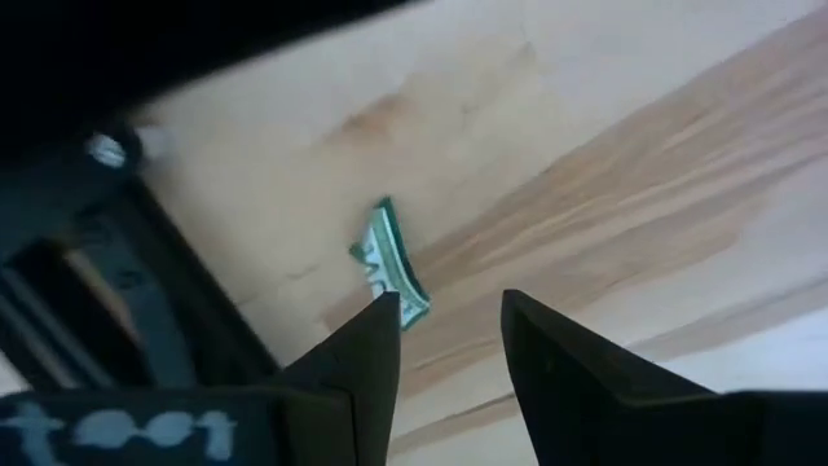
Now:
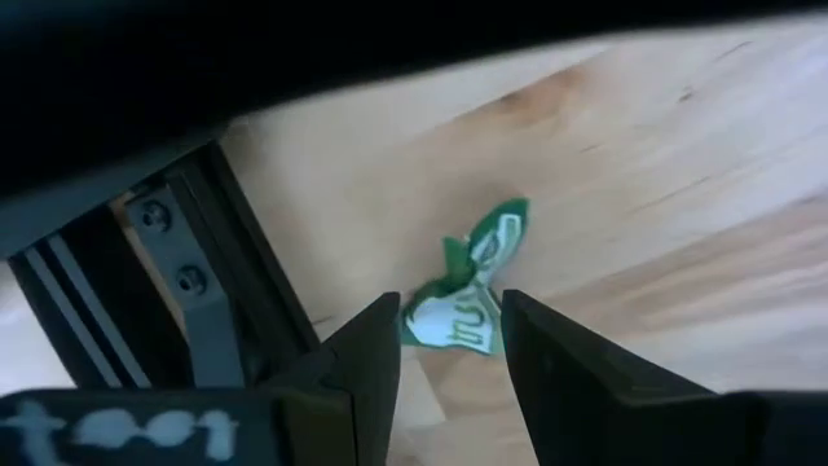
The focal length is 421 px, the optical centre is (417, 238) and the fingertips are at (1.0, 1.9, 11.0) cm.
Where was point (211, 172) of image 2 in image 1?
[137, 199]
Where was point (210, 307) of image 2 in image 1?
[149, 299]
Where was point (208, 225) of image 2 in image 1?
[141, 238]
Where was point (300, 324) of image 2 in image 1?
[227, 307]
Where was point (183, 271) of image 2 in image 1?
[122, 275]
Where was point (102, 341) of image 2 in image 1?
[56, 346]
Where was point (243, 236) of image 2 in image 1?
[170, 245]
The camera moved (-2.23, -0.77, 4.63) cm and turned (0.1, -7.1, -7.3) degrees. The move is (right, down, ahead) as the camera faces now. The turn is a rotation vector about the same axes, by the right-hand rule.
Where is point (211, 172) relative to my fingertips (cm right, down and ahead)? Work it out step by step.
In image 1: (137, 199)
Lens distortion: small
With the camera's turn undone = (137, 199) rotated by (-0.1, 7.1, 7.3) degrees = (213, 173)
Shift in x = 213 - 211 = 2 px, too small to triangulate
Depth by eye ≈ 12.0 cm
Right of the camera = (x - centre x) × depth / focal length = (211 - 417) × 12.0 / 421 = -5.9 cm
Down from the camera = (y - centre y) × depth / focal length = (172 - 238) × 12.0 / 421 = -1.9 cm
From the fingertips = (right, down, depth) - fingertips = (-5.9, -1.9, 12.0) - (1.0, 1.9, 11.0) = (-6.9, -3.8, 1.0) cm
Would closing now pinch that exact spot? no
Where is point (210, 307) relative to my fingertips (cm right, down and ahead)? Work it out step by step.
In image 1: (149, 299)
Lens distortion: small
With the camera's turn undone = (149, 299) rotated by (-0.1, 7.1, 7.3) degrees = (212, 267)
Shift in y = 267 - 307 = -40 px
Pixels from centre = 267 - 238 = 29 px
Depth = (focal length × move down - pixels from centre × move ahead) / shift = (421 × (-0.77) - 29 × 4.63) / (-40) = (-324.17 - 134.27) / (-40) = -458.44 / (-40) = 11.5 cm
Right of the camera = (x - centre x) × depth / focal length = (210 - 417) × 11.5 / 421 = -5.7 cm
Down from the camera = (y - centre y) × depth / focal length = (307 - 238) × 11.5 / 421 = 1.9 cm
From the fingertips = (right, down, depth) - fingertips = (-5.7, 1.9, 11.5) - (1.0, 1.9, 11.0) = (-6.7, 0.0, 0.5) cm
Would closing now pinch that exact spot? no
